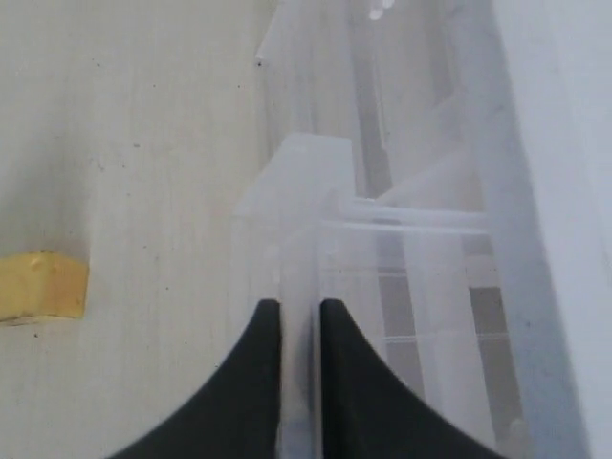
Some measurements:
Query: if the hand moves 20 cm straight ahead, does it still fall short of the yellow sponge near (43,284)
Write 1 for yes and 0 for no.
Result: 0
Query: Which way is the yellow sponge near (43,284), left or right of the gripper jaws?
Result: left
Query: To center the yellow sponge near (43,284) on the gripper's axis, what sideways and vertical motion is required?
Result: left 13.5 cm and down 5.2 cm
